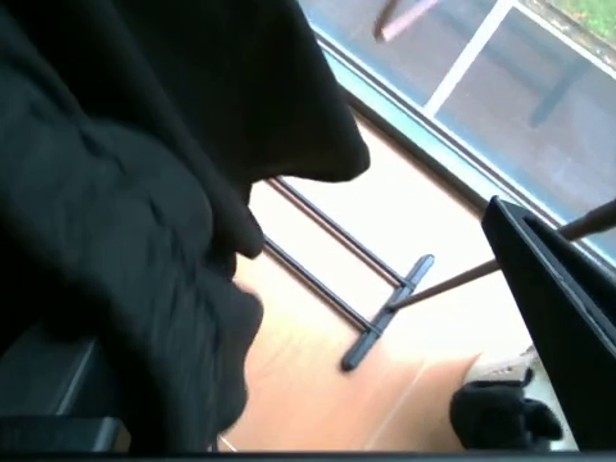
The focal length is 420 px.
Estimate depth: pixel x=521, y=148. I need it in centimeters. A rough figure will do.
116
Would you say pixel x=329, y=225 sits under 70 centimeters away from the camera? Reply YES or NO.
NO.
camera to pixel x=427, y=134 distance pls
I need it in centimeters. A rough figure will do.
130
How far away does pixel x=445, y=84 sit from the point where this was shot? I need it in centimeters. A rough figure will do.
116
